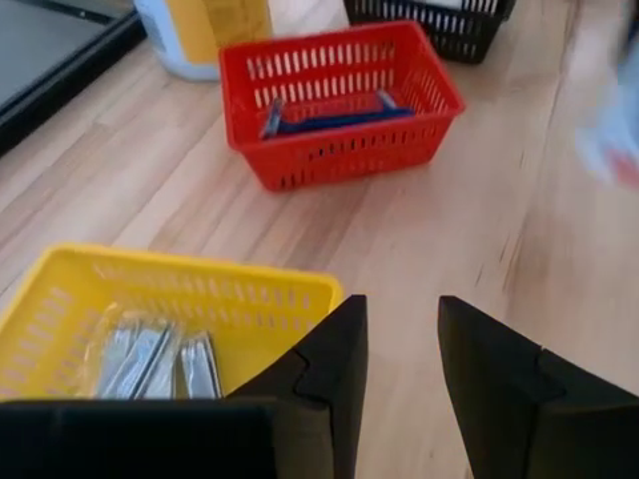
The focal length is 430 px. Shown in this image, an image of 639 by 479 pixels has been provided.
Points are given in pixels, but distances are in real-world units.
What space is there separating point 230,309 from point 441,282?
126 mm

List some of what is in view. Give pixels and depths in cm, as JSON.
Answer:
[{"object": "yellow bin", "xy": [136, 300], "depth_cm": 24.9}, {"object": "red bin", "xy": [334, 108], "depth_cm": 35.8}]

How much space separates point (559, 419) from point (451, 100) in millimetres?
266

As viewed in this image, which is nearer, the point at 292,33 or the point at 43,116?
the point at 43,116

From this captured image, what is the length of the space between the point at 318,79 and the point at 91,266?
21.9cm

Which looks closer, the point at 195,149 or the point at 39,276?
the point at 39,276

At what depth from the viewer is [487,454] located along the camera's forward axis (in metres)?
0.072

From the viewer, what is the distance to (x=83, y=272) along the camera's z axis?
238mm

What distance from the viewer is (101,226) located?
31.1 centimetres

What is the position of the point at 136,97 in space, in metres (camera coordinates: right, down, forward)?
(-0.157, -0.123, 0.391)

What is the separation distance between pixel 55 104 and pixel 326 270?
28.2cm

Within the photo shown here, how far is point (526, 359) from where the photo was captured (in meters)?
0.067

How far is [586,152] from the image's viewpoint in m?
0.316

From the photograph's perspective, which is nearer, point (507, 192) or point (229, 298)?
point (229, 298)

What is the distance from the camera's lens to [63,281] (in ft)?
0.769

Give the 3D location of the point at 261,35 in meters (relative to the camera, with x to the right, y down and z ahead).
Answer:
(-0.050, -0.182, 0.391)

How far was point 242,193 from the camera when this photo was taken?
31.9cm

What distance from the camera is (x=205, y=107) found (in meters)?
0.377
